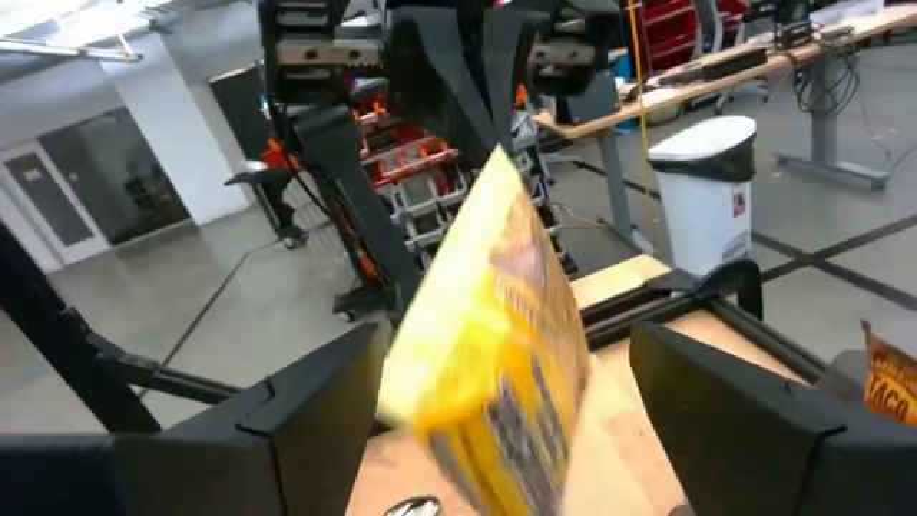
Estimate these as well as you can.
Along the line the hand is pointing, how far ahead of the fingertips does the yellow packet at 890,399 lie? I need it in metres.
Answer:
0.191 metres
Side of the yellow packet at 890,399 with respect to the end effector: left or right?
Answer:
Right
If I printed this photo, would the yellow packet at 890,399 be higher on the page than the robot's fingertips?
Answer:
No
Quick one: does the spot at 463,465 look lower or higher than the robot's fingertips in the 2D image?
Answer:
Lower
